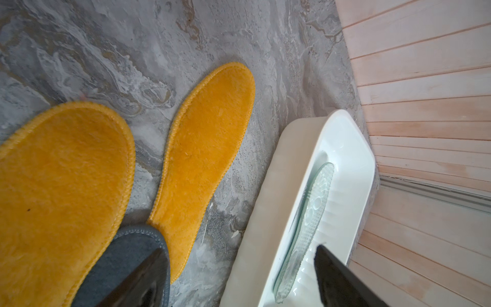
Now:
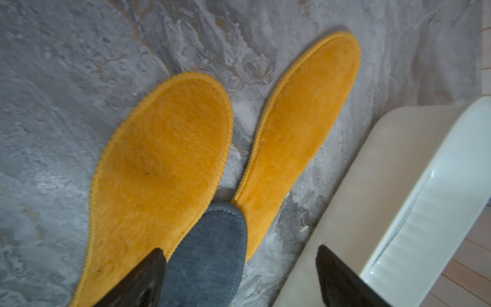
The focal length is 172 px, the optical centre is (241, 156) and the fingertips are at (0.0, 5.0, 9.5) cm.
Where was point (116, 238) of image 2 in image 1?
out of view
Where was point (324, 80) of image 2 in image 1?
[225, 101]
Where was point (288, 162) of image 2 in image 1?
[201, 176]
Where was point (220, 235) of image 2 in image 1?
[136, 258]
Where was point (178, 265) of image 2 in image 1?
[88, 303]
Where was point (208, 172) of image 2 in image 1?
[110, 197]
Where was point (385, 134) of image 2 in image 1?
[287, 142]
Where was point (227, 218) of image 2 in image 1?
[141, 240]
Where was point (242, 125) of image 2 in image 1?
[149, 147]
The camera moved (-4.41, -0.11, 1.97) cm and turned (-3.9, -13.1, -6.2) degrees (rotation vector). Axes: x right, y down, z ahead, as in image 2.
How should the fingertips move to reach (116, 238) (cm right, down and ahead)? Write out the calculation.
Match in image 1: out of view, so can't triangulate
Depth ≈ 12.3 cm
Right of the camera ≈ -8.9 cm
Down from the camera ≈ 5.5 cm
Offset = (right, down, depth) - fingertips = (-8.9, 5.5, 12.3) - (0.0, 5.0, 9.5) = (-8.9, 0.5, 2.8) cm
Between the fingers? no
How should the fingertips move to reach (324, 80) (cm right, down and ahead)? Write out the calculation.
Match in image 1: (225, 101)
Lens distortion: small
Corrected for the turn = (225, 101) rotated by (3.9, 13.1, 6.2) degrees = (271, 88)
Disparity in x = 271 - 324 = -53 px
Pixels from centre = 271 - 241 = 30 px
Depth = (focal length * move right - pixels from centre * move ahead) / disparity = (172 * (-4.41) - 30 * 1.97) / (-53) = (-758.52 - 59.1) / (-53) = -817.62 / (-53) = 15.4 cm
Right of the camera ≈ 7.4 cm
Down from the camera ≈ -6.4 cm
Offset = (right, down, depth) - fingertips = (7.4, -6.4, 15.4) - (0.0, 5.0, 9.5) = (7.4, -11.4, 5.9) cm
Between the fingers? no
